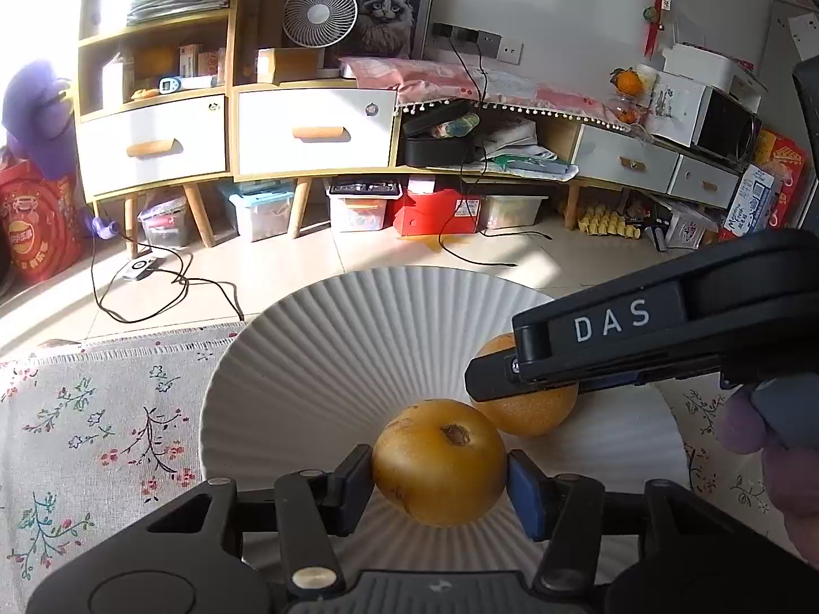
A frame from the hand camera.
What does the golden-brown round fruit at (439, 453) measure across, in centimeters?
4.5 cm
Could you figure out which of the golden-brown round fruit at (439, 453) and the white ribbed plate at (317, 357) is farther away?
the white ribbed plate
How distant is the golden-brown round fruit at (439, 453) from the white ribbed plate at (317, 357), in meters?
0.088 m
